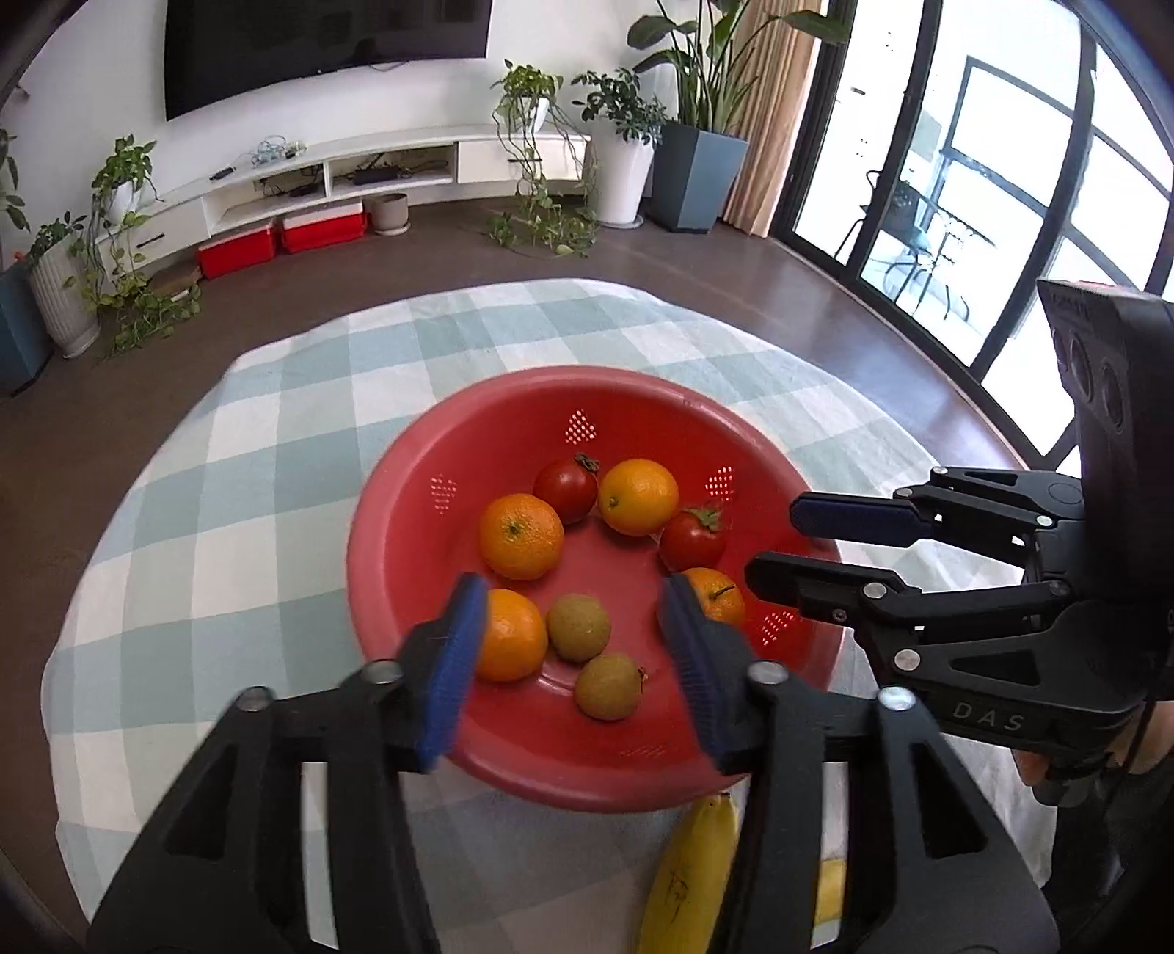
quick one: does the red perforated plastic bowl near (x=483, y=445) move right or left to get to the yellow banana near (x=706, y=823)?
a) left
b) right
b)
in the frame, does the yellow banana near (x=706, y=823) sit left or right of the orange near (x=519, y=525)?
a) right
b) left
a)
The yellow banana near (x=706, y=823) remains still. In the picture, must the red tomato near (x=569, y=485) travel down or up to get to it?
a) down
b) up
a)
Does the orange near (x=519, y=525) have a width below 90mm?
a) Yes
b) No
a)
